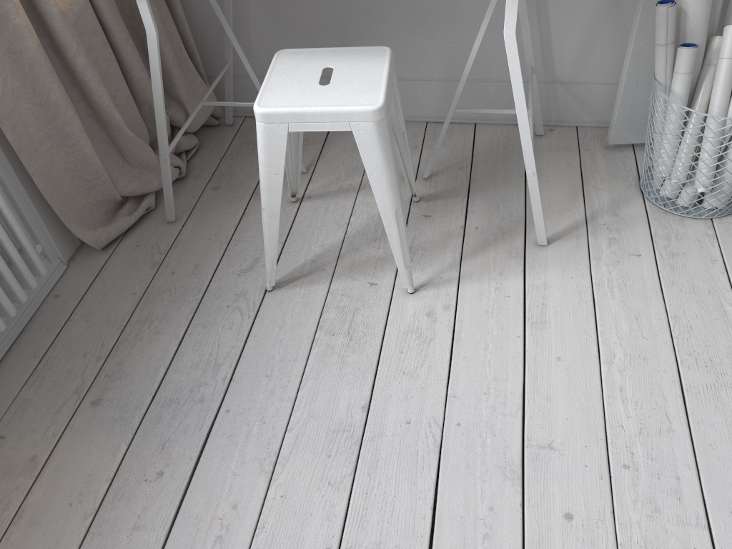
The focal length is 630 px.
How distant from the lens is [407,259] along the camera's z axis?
1638 millimetres

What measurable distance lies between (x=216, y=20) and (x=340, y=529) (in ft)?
5.63

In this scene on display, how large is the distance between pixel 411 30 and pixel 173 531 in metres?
1.63

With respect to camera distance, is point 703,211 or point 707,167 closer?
point 707,167

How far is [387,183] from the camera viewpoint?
58.7 inches

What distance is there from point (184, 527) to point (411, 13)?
64.2 inches

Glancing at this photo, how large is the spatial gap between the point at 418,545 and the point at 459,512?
106 millimetres

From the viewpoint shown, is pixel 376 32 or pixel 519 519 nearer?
pixel 519 519

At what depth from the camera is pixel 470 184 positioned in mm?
2055

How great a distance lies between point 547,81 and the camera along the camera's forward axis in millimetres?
2120

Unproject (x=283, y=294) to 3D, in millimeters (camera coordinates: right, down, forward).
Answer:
(-226, 60, 1733)

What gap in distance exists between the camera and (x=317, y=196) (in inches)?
80.0

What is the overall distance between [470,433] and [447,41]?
1.31m

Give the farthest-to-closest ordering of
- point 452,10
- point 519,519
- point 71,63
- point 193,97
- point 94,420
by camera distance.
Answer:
point 193,97 > point 452,10 > point 71,63 > point 94,420 > point 519,519

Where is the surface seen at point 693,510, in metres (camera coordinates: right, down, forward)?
(0.64, 0.46, 1.23)

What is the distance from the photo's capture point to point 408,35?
209cm

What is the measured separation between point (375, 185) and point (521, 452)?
68 cm

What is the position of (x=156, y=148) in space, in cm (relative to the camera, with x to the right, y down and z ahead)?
(-69, -41, 210)

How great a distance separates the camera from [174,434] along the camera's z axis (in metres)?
1.44

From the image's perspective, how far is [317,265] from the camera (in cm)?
180

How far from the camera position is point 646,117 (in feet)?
6.55

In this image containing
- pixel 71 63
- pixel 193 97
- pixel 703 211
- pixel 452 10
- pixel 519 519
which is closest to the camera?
pixel 519 519

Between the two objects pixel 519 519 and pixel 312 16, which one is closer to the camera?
pixel 519 519
